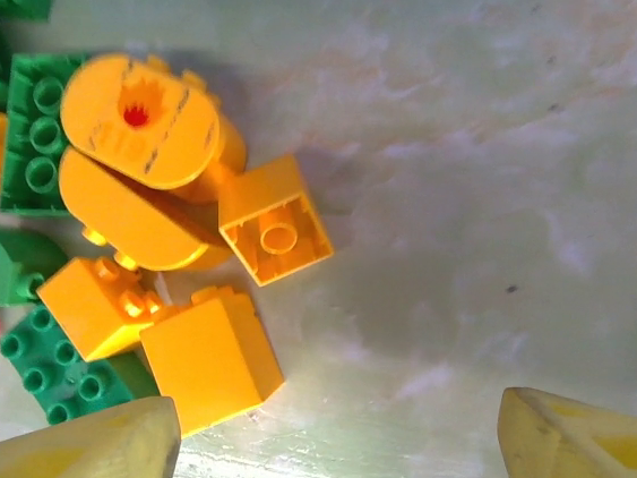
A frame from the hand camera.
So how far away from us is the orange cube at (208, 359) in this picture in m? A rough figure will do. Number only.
0.15
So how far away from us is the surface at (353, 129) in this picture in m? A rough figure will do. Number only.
0.18
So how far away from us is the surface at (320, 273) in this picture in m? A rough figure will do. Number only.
0.17
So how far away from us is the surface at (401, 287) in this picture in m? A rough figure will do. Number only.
0.17
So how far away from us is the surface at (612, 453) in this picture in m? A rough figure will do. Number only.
0.07
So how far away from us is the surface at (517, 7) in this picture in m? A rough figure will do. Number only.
0.17
